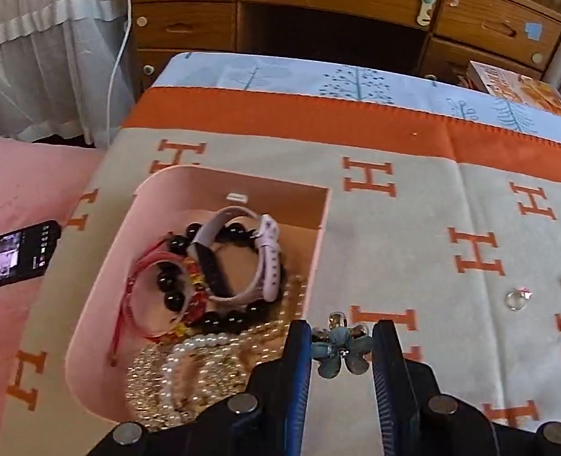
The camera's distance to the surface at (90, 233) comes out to 28.6 centimetres.
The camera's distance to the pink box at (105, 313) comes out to 22.2 centimetres.
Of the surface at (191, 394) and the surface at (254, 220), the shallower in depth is the surface at (191, 394).
